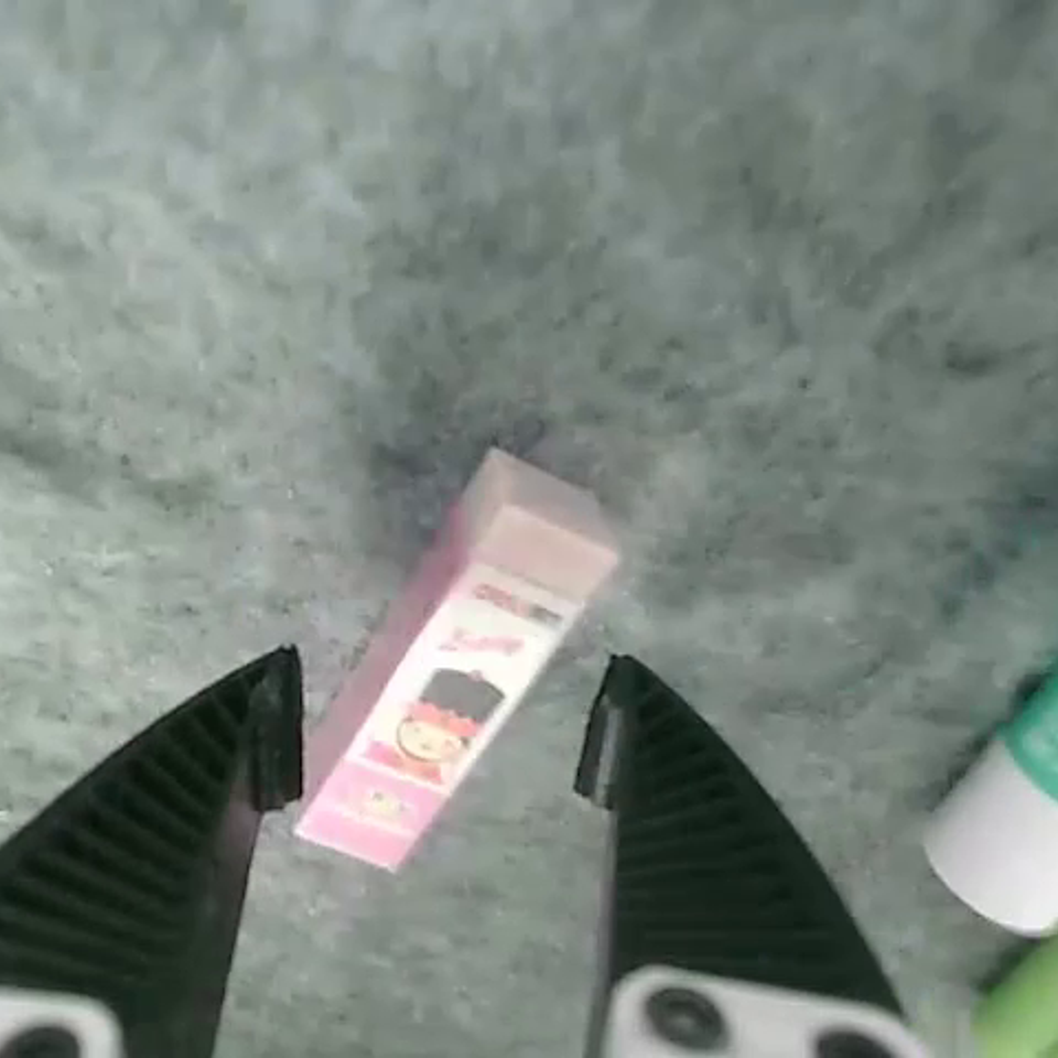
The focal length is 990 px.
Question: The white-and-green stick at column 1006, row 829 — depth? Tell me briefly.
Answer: 14.1 centimeters, roughly.

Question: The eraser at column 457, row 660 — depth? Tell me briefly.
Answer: 12.3 centimeters, roughly.

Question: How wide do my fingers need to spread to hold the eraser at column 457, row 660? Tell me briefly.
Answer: The eraser at column 457, row 660: about 2.2 centimeters.

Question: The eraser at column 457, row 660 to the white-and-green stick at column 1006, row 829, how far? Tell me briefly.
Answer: Straight line: 8.5 centimeters.

